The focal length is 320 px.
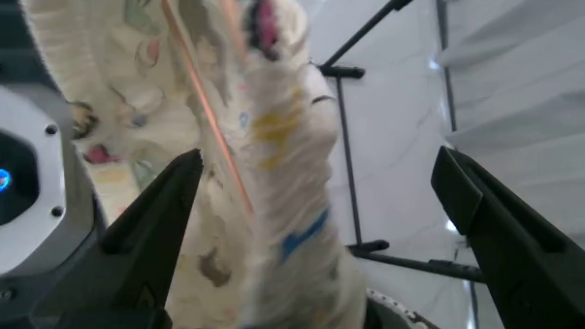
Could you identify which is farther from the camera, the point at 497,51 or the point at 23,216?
the point at 497,51

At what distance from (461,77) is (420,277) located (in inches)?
37.07

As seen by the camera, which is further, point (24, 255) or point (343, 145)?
point (343, 145)

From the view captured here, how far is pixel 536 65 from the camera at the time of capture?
47.27 inches

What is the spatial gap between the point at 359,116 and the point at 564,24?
79.2cm

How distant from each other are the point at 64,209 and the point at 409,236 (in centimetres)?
132.4

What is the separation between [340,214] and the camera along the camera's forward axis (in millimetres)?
1216

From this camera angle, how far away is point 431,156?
1.430 metres

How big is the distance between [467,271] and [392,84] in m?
0.933

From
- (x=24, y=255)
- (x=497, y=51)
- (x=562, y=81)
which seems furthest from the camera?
(x=497, y=51)

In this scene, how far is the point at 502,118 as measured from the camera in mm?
1266

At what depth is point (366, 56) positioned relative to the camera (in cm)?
138.5

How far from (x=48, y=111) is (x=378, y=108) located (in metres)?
1.286

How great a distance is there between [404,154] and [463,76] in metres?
0.498

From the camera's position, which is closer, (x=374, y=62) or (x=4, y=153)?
(x=4, y=153)

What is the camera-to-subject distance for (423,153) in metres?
1.421

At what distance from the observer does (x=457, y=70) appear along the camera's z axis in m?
1.484

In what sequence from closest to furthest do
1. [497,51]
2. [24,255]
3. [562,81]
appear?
[24,255], [562,81], [497,51]

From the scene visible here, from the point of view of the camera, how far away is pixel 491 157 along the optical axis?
1.356 meters

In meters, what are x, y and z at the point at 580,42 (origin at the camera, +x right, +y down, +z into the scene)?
(1.000, -0.424, 1.068)

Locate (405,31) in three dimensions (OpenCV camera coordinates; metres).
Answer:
(0.539, -0.638, 1.493)

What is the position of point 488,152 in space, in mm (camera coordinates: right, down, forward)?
(864, -51, 1367)

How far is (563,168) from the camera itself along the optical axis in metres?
1.118
